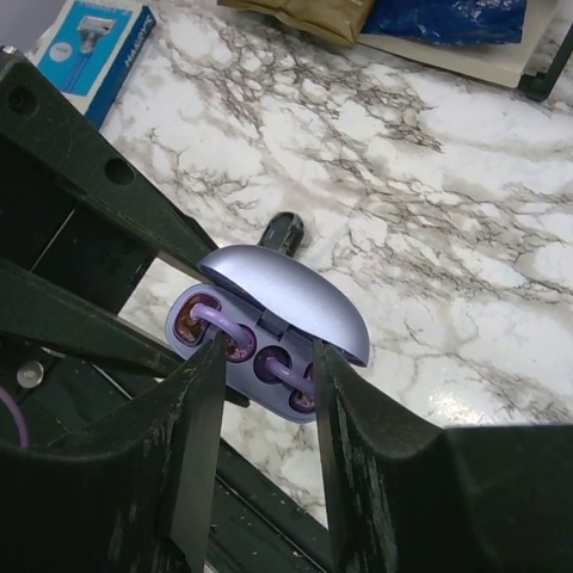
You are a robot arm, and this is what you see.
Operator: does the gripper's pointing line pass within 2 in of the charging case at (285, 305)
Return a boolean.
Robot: True
